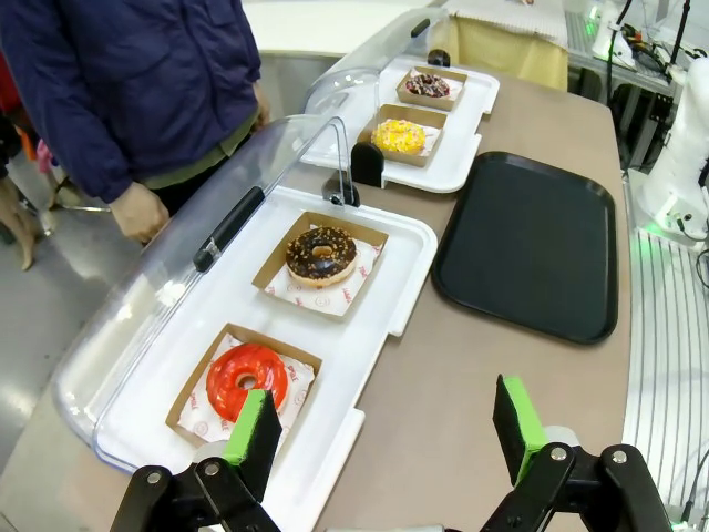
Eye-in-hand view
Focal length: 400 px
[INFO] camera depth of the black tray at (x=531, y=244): 0.55 metres
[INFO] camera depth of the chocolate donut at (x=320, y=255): 0.52 metres
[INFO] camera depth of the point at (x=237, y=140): 0.78 metres
